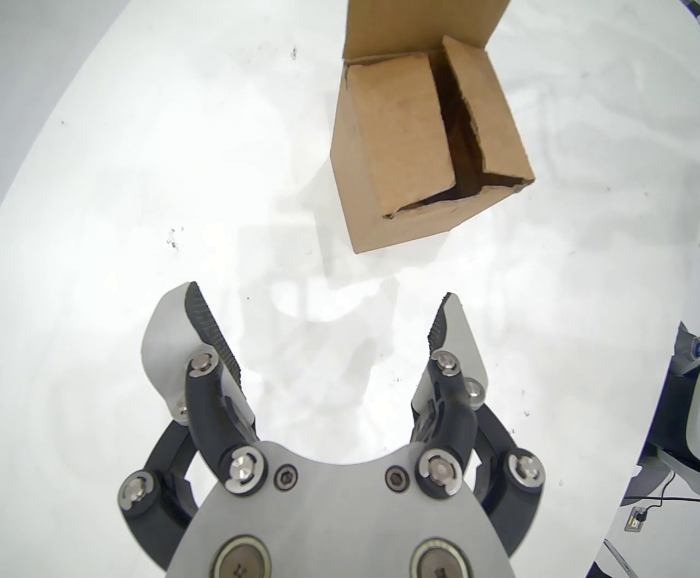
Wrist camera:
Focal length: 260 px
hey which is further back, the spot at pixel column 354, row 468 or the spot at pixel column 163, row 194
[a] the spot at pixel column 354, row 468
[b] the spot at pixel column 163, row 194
b
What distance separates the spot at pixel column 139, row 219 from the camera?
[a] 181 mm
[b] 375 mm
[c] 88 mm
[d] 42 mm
a
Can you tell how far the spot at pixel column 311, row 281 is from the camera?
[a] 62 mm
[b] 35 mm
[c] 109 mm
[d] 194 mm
d
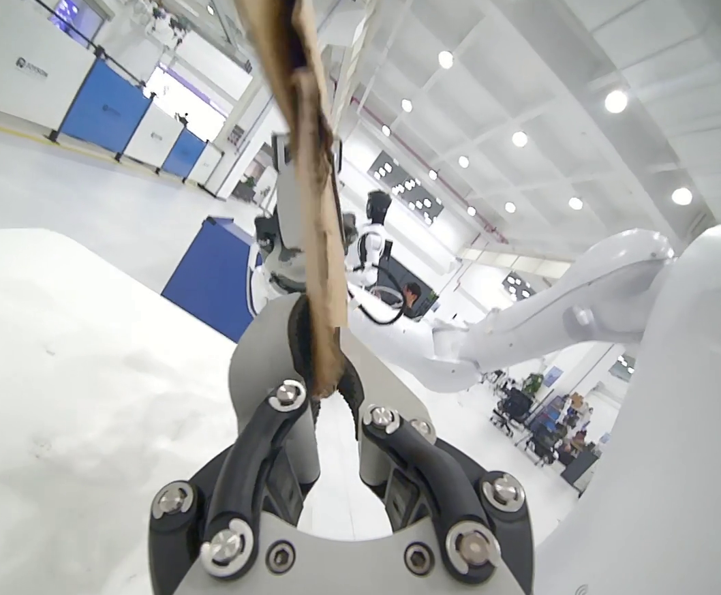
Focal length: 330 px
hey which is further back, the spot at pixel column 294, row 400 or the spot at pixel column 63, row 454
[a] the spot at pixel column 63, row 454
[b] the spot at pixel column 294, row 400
a
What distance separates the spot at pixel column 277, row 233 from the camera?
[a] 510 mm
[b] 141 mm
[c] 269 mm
c
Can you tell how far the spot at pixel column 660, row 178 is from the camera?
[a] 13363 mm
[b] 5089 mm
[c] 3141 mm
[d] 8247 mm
b
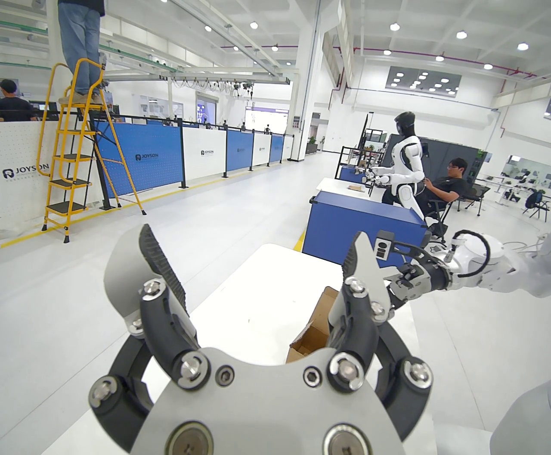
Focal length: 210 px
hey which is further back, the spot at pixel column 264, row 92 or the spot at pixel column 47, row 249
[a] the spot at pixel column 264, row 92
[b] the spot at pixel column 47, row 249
a
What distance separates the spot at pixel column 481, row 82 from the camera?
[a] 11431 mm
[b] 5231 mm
b
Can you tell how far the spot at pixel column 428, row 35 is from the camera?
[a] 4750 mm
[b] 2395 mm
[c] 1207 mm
a
